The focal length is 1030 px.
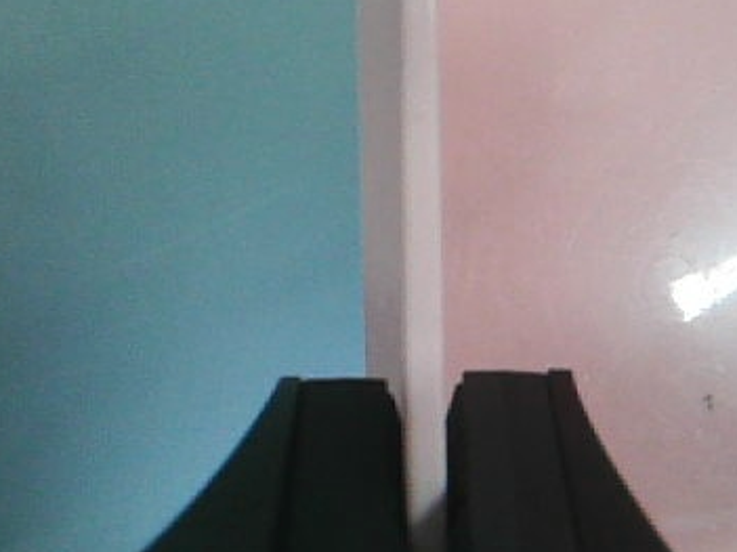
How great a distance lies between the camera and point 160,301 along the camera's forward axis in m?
1.199

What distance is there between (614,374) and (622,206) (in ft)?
0.119

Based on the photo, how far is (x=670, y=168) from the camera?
21.9 cm

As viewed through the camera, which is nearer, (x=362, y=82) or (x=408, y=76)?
(x=408, y=76)

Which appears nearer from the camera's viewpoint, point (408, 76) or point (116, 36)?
point (408, 76)

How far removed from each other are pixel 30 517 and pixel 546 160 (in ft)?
3.045

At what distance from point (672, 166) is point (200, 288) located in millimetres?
1021

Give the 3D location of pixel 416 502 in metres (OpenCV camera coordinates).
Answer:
(0.004, 0.020, 0.092)

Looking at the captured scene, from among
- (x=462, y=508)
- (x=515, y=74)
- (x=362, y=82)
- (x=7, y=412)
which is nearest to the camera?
(x=462, y=508)

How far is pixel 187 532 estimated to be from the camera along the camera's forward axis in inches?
3.28

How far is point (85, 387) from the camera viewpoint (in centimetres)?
108.5

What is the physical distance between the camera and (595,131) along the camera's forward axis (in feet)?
0.716

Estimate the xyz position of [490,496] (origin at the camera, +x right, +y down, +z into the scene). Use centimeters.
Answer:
(1.0, 1.8, 8.6)

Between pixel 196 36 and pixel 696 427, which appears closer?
pixel 696 427

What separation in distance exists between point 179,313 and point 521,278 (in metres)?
0.989

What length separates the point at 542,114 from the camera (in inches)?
8.54

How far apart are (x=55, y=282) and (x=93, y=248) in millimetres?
86

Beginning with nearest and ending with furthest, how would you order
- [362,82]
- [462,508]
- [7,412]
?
1. [462,508]
2. [362,82]
3. [7,412]

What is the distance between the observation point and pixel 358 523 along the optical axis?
88 millimetres

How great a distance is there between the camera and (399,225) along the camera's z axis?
0.391 ft

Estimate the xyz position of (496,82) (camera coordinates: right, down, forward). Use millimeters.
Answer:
(27, -41, 214)

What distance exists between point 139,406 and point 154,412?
0.093ft

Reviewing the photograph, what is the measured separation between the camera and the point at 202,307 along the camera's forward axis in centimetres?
115.7
